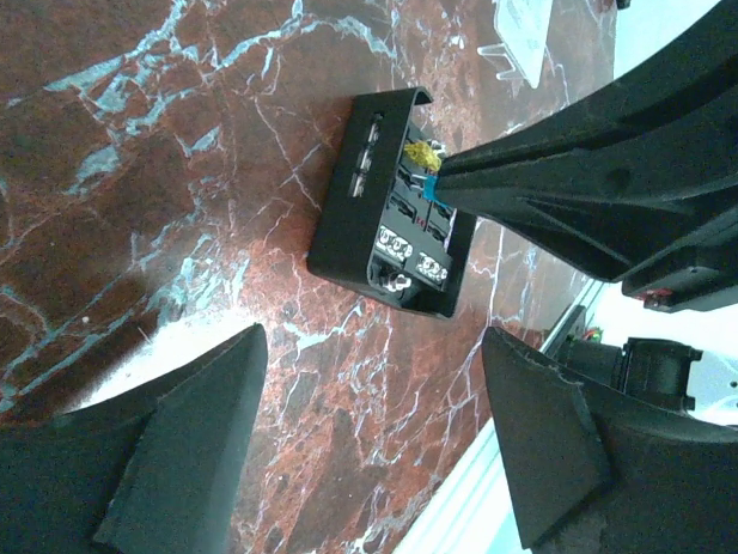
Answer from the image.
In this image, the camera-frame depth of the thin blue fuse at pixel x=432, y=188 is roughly 20 centimeters.
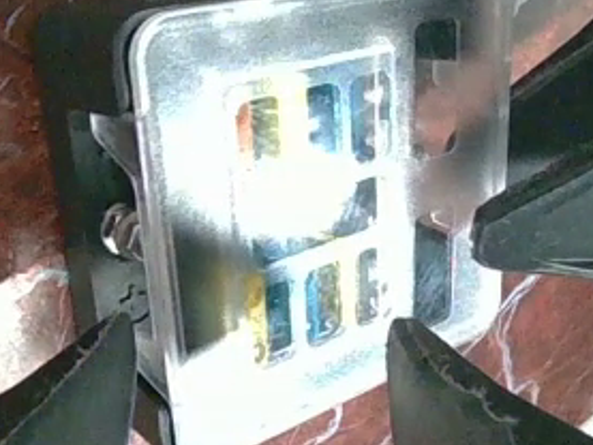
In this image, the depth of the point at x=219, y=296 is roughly 15 centimeters.
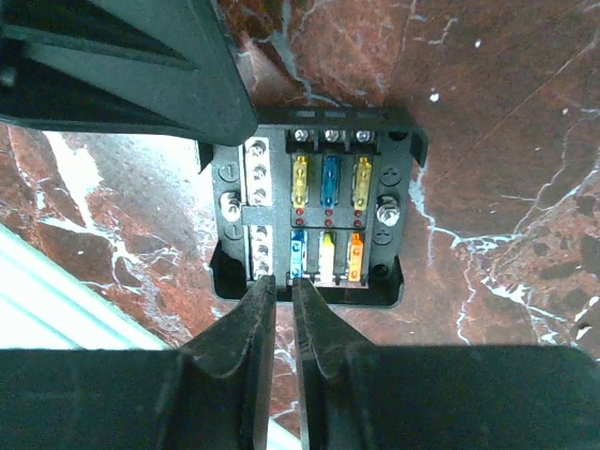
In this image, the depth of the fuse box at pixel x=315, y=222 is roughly 18 centimeters.
